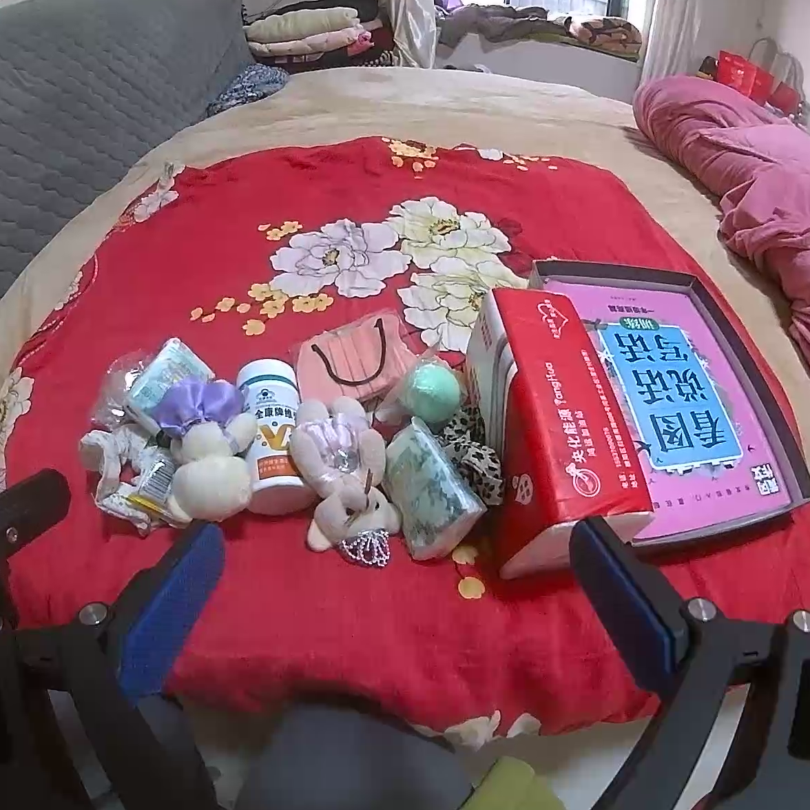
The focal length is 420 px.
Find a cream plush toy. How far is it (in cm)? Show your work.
Position in the image: (336, 451)
Edge pixels: (304, 478), (385, 462)
Size in the image = sqrt((385 - 304)^2 + (478 - 462)^2) = 83 px
True size ≈ 5.2 cm
Depth = focal length * true size / size in the image = 420 * 5.2 / 83 = 26.3 cm
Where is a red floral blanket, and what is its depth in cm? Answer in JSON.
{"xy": [252, 255], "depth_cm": 47.0}
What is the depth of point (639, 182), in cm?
67.4
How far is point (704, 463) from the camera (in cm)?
28.8
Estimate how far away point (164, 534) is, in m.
0.254
